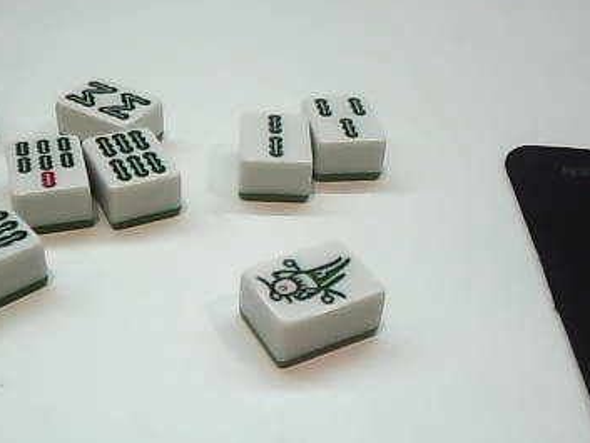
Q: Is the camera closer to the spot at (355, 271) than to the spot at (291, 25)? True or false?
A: true
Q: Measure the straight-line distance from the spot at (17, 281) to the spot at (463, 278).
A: Somewhere around 175 millimetres.
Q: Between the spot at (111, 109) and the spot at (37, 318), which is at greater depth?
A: The spot at (111, 109), by depth.
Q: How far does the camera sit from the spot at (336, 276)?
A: It's roughly 274 millimetres from the lens.
